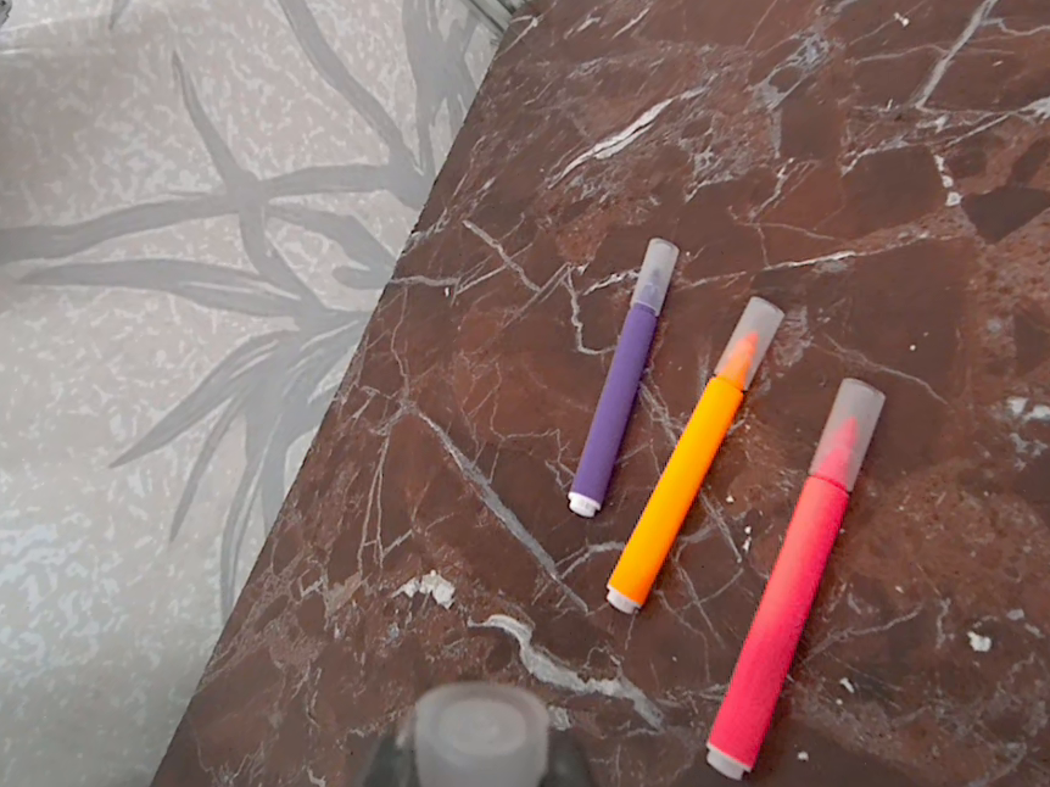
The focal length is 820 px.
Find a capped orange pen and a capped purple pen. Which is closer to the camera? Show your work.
Capped orange pen: pixel (688, 464), depth ≈ 34.2 cm
Capped purple pen: pixel (621, 391), depth ≈ 39.5 cm
Compare the depths: 34.2 < 39.5
Answer: capped orange pen
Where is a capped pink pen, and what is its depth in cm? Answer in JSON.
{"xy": [798, 580], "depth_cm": 28.3}
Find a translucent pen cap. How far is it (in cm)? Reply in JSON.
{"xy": [475, 726], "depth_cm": 8.8}
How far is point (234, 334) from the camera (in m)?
0.673
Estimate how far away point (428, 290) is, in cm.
62.1
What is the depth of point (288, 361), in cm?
69.7
